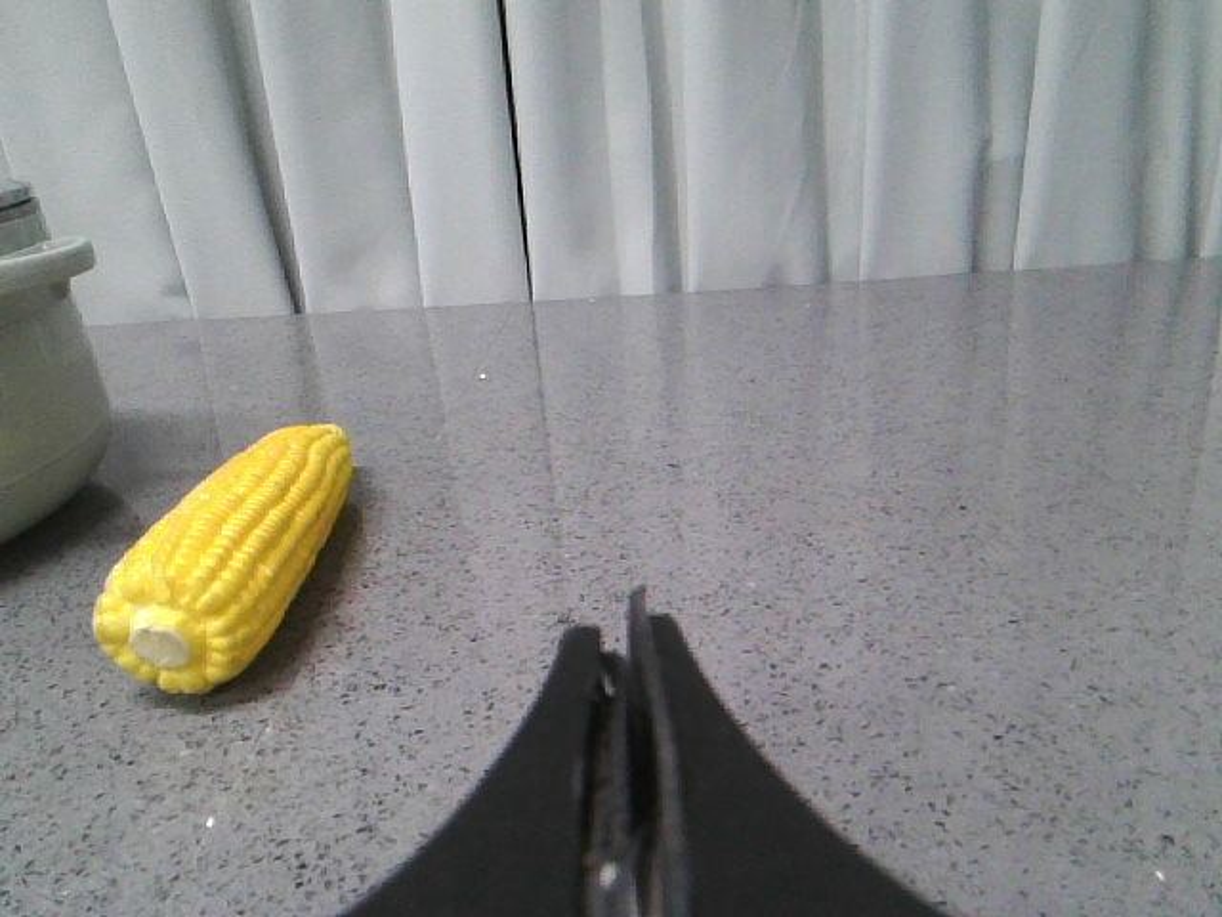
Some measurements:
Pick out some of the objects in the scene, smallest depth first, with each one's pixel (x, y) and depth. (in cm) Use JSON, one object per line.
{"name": "yellow toy corn", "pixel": [209, 585], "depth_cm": 27.9}
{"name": "white curtain", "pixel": [216, 157], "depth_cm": 73.5}

